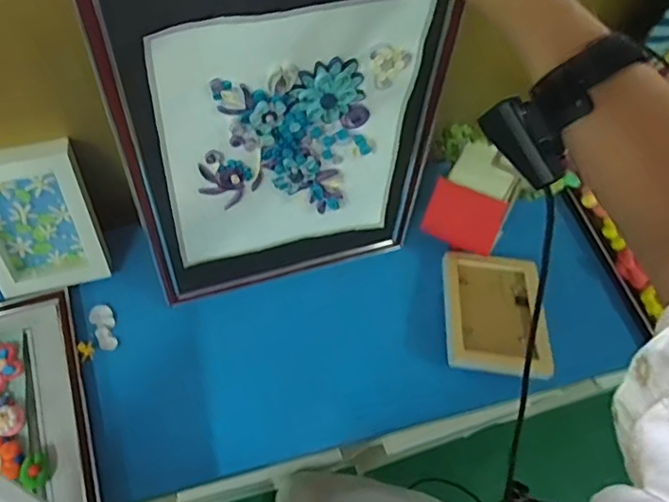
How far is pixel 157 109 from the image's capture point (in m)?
0.440

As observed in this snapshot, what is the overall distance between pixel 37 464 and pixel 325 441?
1.065 ft

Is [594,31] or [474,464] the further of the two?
[474,464]

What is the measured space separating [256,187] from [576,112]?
298 mm

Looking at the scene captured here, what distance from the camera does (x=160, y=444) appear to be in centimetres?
59.6

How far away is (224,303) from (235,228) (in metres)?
0.155

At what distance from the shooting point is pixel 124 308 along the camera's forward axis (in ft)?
2.127

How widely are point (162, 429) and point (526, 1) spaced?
541 mm

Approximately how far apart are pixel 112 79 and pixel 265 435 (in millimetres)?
439

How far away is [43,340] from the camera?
596 mm

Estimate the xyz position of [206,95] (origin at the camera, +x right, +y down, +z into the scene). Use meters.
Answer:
(-0.109, -0.130, 0.448)

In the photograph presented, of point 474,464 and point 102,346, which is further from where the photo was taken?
point 474,464

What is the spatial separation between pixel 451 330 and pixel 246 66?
388 millimetres

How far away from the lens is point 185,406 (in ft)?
2.059

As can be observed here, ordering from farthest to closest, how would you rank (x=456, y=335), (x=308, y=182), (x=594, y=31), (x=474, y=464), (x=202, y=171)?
(x=474, y=464) > (x=456, y=335) > (x=308, y=182) > (x=202, y=171) > (x=594, y=31)

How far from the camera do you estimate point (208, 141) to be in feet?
1.601

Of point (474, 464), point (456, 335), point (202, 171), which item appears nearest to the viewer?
point (202, 171)

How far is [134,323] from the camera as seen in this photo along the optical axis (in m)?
0.644

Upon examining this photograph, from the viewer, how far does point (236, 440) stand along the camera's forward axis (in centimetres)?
63.3

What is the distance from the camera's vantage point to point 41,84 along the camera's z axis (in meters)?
0.607

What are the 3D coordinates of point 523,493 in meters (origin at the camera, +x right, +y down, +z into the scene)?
(0.189, 0.247, 0.577)

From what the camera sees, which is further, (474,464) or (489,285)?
(474,464)

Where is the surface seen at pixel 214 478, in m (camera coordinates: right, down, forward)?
(-0.141, 0.262, 0.607)
